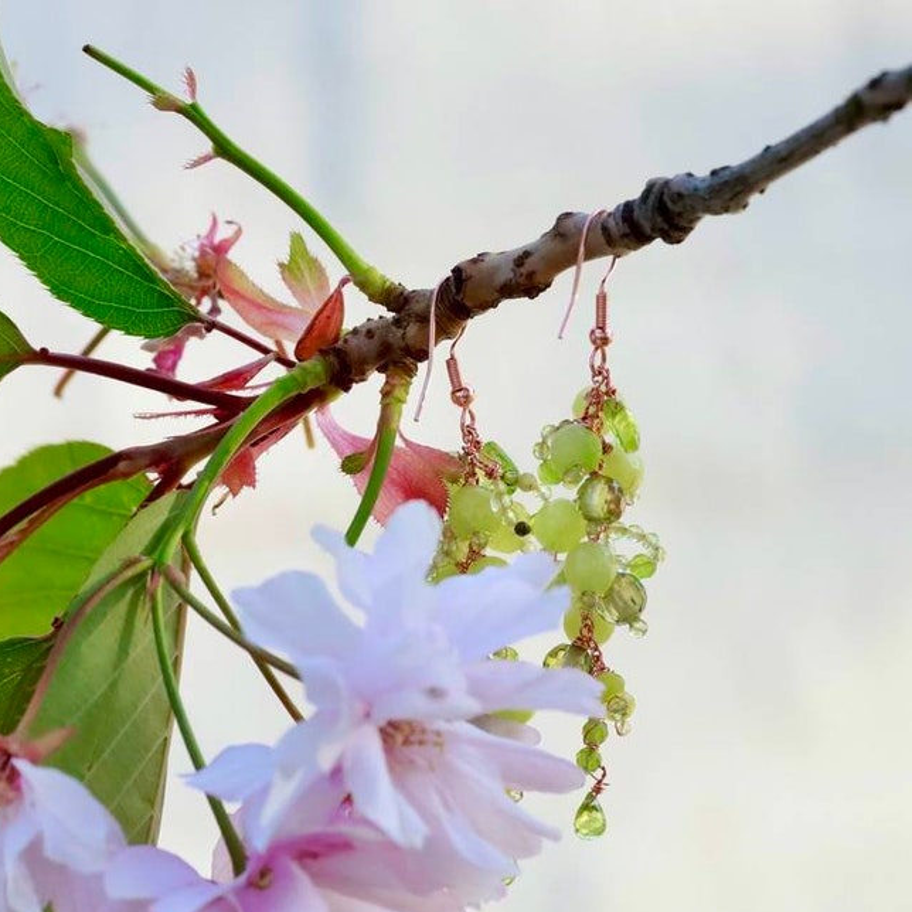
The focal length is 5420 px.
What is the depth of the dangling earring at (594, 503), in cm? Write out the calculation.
Edges: (614, 256), (579, 835)
Real size ≈ 6.8 cm
Size in the image = √((614 − 579)² + (835 − 256)²) = 580 px
Distance from the camera = focal length × real size / size in the image = 5420 × 6.8 / 580 = 63.5 cm
